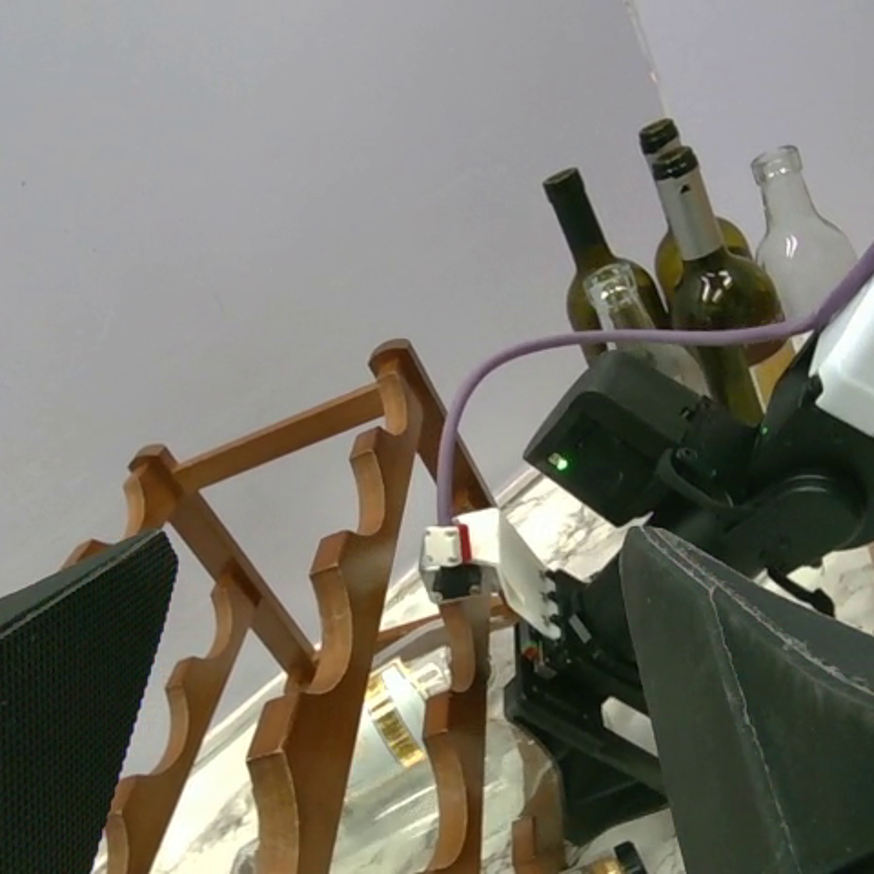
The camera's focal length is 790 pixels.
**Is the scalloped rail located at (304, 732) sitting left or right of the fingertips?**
left

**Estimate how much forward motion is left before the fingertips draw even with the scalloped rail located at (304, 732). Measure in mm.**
19

